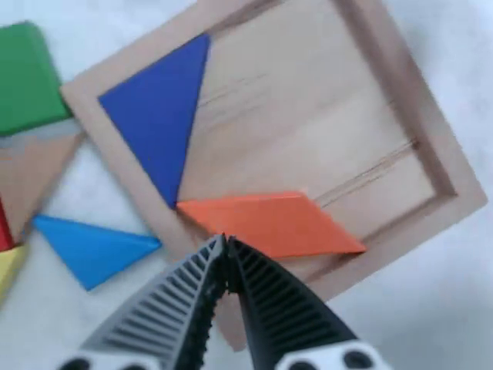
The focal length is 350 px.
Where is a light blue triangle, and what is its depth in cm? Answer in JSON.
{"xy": [92, 247], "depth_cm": 13.2}
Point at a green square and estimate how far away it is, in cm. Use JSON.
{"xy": [27, 78], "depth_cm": 12.4}
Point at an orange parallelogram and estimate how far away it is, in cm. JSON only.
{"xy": [269, 223], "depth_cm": 13.4}
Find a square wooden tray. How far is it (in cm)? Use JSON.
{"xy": [385, 70], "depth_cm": 13.4}
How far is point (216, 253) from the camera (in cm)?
10.9
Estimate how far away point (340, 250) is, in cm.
13.6
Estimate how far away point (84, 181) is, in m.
0.137
